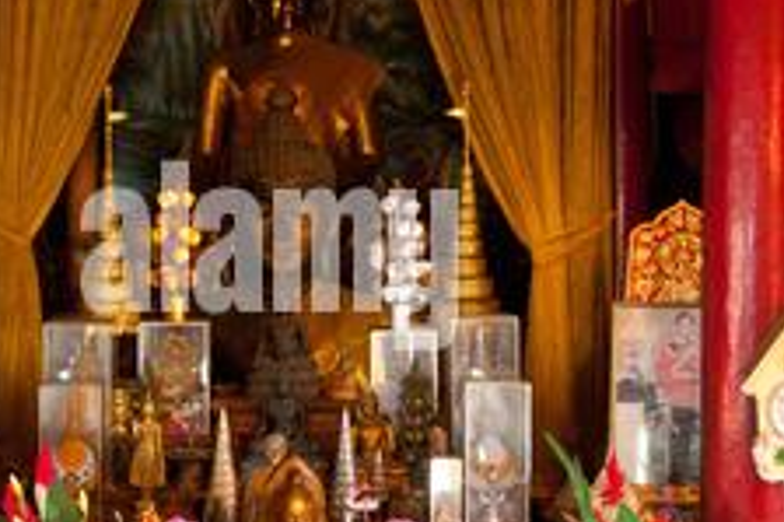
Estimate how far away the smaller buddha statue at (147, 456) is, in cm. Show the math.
Endpoints: (147, 396), (147, 503)
Physical size ≈ 34.6 cm
Size in pixels = 503 - 396 = 107 px
Focal length ≈ 2060 px
Distance from the camera = focal length × physical size / size in pixels = 2060 × 34.6 / 107 = 666.1 cm
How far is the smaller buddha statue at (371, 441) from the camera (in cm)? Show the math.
Endpoints: (367, 381), (373, 494)
Physical size ≈ 36.9 cm
Size in pixels = √((373 - 367)² + (494 - 381)²) = 113 px
Distance from the camera = focal length × physical size / size in pixels = 2060 × 36.9 / 113 = 672.7 cm
